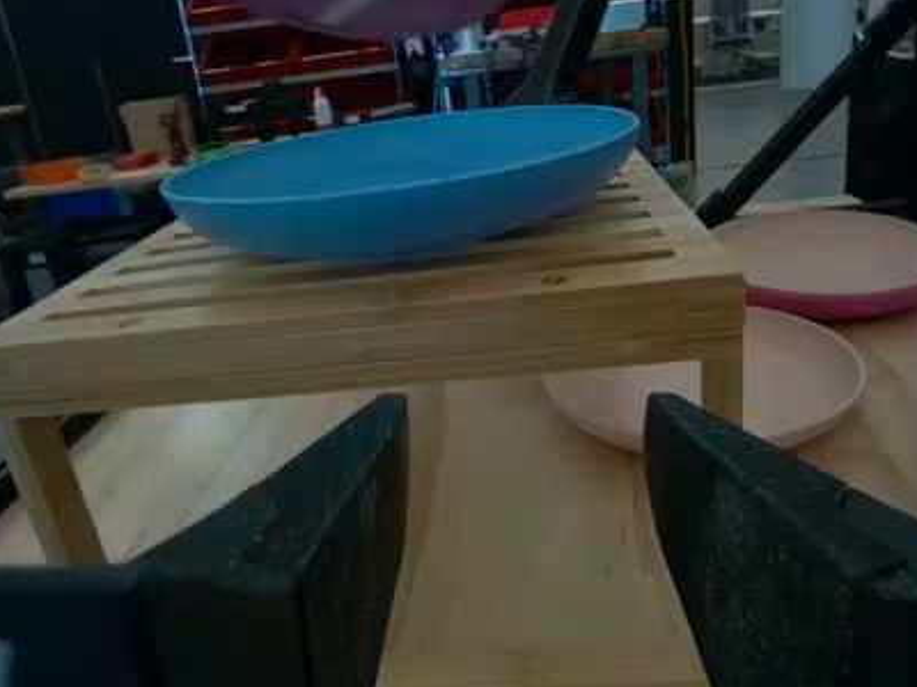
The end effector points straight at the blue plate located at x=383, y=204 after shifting 3.7cm to the left and 0.9cm up.
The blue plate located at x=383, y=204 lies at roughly 21.5cm from the camera.
